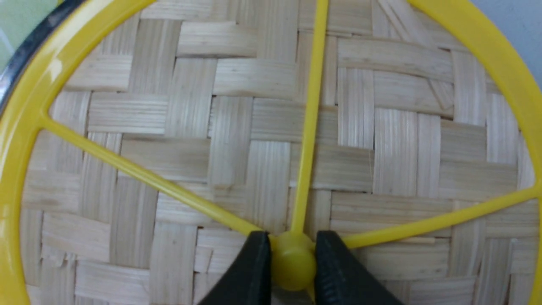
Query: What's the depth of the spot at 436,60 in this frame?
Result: Approx. 11.5 cm
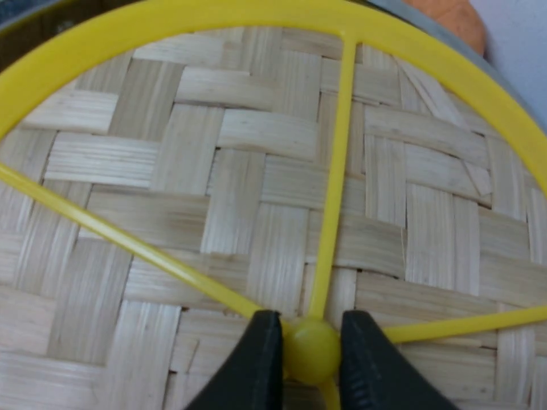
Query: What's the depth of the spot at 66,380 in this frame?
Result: Approx. 11.8 cm
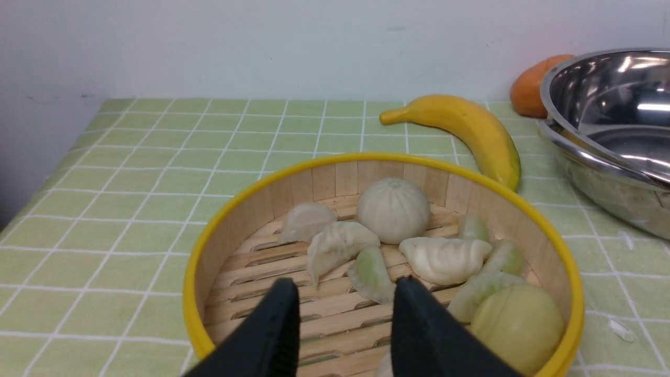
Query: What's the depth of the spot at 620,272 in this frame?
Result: Approx. 33.5 cm
